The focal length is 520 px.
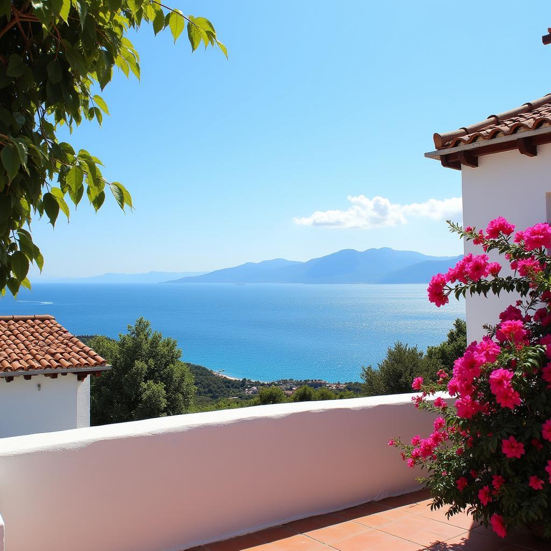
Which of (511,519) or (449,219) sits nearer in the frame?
(511,519)

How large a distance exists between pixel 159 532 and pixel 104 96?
2.34 m

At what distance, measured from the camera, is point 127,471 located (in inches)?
110

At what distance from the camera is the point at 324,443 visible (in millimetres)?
3555

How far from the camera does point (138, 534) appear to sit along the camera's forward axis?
2.85 m

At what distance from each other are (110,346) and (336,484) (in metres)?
27.0

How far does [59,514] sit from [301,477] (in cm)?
153

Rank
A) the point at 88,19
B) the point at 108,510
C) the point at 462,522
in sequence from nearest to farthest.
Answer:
1. the point at 88,19
2. the point at 108,510
3. the point at 462,522

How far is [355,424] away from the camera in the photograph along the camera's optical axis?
370cm

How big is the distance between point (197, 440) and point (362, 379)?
54.2 feet

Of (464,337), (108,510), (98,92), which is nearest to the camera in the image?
(98,92)

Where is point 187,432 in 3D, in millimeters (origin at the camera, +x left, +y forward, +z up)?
(512, 2998, -916)

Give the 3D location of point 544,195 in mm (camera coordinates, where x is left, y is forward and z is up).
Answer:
(-2090, 4008, 621)

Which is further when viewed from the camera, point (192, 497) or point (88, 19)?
point (192, 497)

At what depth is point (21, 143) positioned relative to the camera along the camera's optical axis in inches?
55.5

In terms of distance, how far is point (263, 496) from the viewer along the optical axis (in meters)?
3.29

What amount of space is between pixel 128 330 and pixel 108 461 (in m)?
26.3

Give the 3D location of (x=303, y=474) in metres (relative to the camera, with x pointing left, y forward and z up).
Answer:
(-0.19, 3.46, -1.34)

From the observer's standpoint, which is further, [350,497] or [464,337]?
[464,337]

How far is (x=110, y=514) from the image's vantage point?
2.76 metres

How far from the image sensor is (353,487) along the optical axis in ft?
12.0

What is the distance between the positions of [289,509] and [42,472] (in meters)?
1.61

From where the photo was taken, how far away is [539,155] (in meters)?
4.05
